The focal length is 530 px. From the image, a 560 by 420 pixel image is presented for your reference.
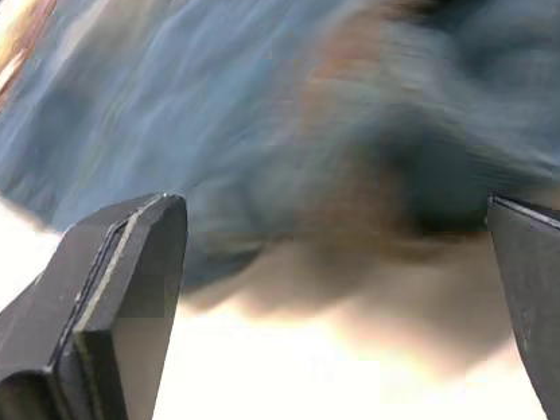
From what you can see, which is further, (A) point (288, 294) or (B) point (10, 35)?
(B) point (10, 35)

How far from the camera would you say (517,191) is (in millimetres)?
100

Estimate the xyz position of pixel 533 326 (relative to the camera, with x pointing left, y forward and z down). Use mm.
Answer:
(-41, 83, 19)

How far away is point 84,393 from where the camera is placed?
0.204ft

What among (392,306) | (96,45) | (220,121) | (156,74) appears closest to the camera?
(392,306)

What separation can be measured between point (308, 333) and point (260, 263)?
1.37 inches

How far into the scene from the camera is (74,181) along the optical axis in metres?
0.30

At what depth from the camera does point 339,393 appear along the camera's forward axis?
146mm

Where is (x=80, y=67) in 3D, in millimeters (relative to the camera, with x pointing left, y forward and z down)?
(134, 356, -95)

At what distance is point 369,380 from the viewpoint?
141 millimetres

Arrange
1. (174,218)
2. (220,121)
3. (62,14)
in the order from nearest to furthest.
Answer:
(174,218)
(220,121)
(62,14)

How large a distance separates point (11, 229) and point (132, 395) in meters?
0.34

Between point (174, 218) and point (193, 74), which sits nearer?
point (174, 218)

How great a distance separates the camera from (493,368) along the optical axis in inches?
4.75

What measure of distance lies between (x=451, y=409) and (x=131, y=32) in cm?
30.6

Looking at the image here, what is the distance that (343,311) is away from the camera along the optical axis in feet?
0.51

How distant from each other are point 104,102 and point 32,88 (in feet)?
0.53

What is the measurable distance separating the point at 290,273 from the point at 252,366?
0.105 ft

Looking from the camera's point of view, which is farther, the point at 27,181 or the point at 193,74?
the point at 27,181

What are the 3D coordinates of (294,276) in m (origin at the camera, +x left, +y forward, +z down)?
(-0.005, 0.175, 0.022)

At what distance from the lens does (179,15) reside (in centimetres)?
30.8

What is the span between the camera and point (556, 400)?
0.08m

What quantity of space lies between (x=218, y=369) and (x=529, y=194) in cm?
12.0
